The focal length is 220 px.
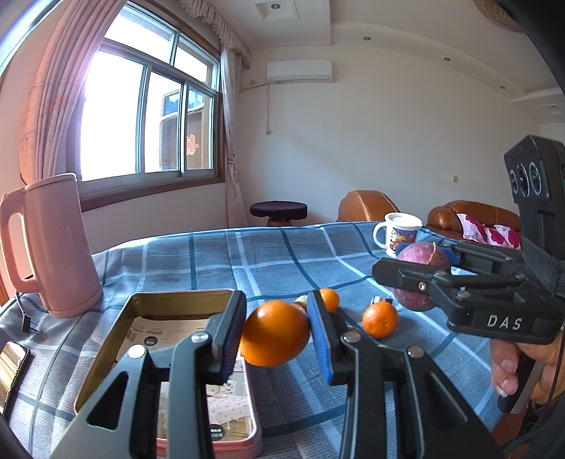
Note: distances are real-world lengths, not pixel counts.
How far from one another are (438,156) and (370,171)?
1.003 m

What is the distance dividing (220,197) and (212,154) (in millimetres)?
492

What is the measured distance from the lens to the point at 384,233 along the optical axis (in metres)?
0.522

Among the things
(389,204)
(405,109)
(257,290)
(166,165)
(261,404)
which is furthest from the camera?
(405,109)

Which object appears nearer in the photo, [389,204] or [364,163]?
[389,204]

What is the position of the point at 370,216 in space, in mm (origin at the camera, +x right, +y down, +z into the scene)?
(628, -167, 1331)

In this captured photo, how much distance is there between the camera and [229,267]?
1.328 feet

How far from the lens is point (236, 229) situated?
0.487 metres

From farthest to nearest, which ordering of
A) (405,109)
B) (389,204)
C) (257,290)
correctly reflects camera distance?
1. (405,109)
2. (389,204)
3. (257,290)

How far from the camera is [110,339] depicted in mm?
160

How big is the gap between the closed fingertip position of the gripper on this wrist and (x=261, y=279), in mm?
253

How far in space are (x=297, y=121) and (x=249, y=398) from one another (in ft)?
8.781

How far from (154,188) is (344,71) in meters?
2.504

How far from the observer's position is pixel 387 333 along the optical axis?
21.9 cm

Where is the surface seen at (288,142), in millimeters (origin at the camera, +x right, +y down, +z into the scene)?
(149, -1184, 2392)

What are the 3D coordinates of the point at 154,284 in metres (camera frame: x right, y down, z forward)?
(-0.222, 0.078, 0.346)

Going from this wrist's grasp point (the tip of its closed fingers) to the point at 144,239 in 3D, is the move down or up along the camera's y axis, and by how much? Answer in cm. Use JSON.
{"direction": "up", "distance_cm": 3.8}

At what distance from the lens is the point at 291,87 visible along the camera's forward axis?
85.01 inches

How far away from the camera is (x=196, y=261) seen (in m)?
0.402

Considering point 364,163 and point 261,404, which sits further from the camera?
point 364,163

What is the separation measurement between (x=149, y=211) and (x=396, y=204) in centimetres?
257.3

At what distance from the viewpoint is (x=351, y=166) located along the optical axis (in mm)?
2320

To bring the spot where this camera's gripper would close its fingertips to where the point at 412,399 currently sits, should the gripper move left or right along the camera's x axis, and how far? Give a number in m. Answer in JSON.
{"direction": "right", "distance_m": 0.043}

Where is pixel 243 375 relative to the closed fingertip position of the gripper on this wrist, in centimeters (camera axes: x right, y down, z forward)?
(-3.3, 10.1, 5.7)

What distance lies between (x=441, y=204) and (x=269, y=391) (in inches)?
118.36

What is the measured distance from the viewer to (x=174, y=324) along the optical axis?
255mm

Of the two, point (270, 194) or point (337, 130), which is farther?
point (270, 194)
